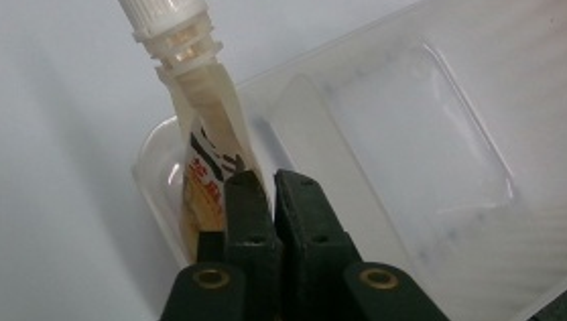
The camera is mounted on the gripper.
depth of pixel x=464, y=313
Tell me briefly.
26.2 centimetres.

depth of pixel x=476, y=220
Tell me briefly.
29.8 centimetres.

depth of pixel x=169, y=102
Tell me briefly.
25.3 centimetres.

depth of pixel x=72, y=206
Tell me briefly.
22.5 centimetres.

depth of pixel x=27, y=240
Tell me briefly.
21.4 centimetres.

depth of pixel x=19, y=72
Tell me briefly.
23.1 centimetres.

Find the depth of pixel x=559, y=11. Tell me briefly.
Maybe 24.9 centimetres.

